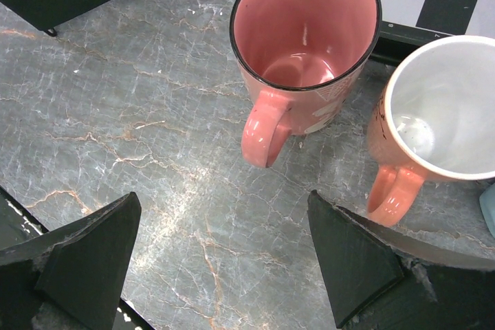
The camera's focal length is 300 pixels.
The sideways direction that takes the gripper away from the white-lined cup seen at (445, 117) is left.
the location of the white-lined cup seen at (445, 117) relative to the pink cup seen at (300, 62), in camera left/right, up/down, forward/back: 0.10 m right, 0.06 m down and 0.05 m back
